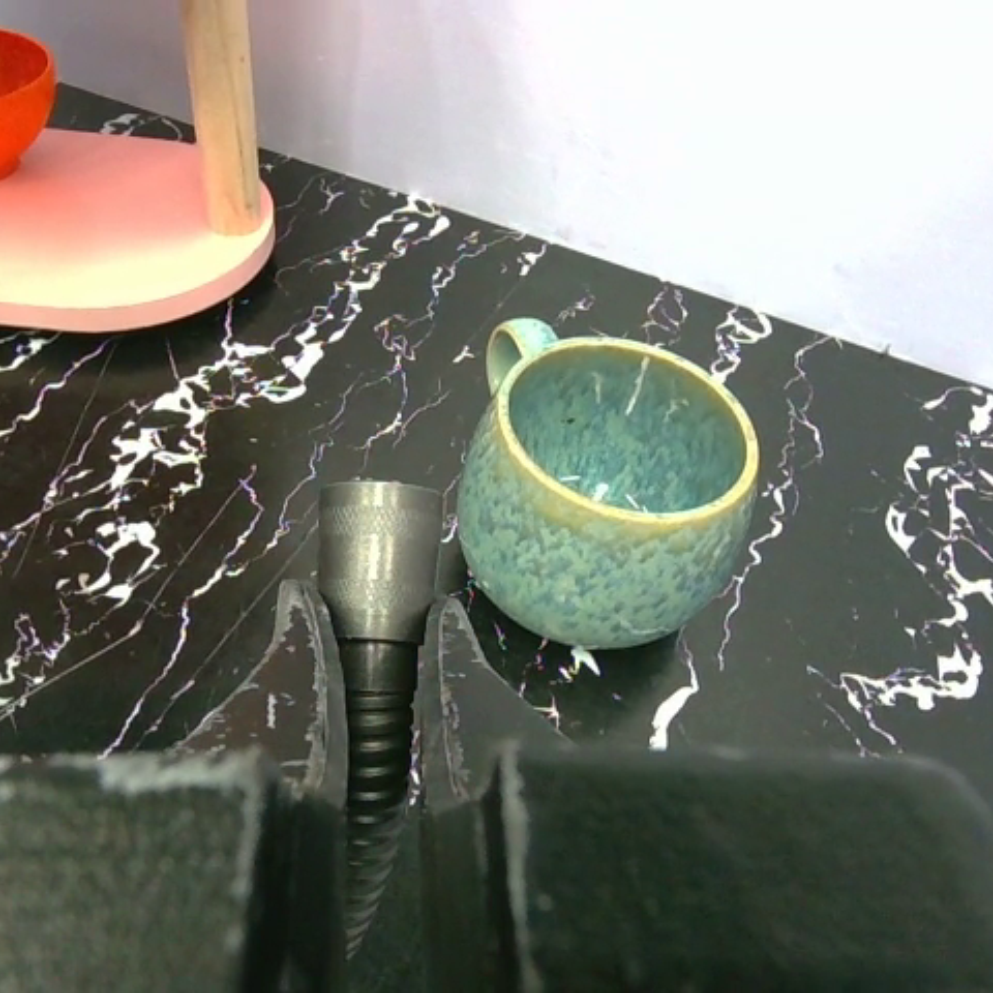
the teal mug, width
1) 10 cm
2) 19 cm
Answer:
1
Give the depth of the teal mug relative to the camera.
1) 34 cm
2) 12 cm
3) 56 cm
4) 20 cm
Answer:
1
